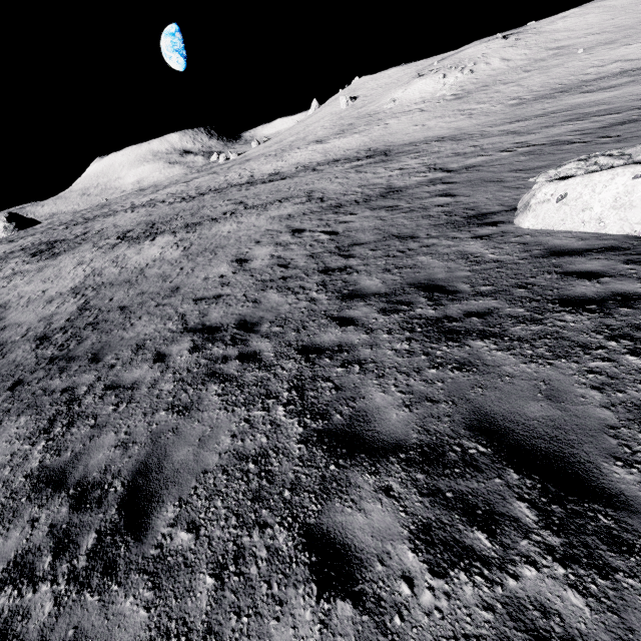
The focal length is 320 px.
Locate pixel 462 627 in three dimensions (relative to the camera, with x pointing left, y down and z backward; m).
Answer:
(-0.88, 1.91, -2.00)

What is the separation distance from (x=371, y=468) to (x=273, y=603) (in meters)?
1.32

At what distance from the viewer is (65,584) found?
2961mm

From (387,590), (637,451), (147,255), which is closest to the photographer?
(387,590)

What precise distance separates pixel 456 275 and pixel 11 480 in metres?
8.21

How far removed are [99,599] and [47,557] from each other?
1.03 meters

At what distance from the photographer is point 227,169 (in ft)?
198

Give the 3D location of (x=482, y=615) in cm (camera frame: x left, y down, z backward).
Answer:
(-102, 186, -202)

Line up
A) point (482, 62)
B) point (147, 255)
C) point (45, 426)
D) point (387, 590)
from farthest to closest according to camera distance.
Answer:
point (482, 62), point (147, 255), point (45, 426), point (387, 590)

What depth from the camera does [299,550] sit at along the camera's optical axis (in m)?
2.66

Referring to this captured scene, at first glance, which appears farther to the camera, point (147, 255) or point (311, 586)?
point (147, 255)

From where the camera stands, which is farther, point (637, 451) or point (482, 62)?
point (482, 62)

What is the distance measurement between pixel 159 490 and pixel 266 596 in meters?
1.89

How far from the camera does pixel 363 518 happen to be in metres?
2.76

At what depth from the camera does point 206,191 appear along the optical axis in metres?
41.5

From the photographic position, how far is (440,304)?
227 inches

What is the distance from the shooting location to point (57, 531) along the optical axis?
3.54m

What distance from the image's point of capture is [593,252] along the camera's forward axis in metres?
5.99

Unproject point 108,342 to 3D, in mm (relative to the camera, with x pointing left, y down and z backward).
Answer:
(5876, 597, -8891)

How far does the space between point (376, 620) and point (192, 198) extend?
43.3 meters

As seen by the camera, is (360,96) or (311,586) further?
(360,96)

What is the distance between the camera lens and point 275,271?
1034cm

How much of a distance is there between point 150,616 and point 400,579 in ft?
6.51
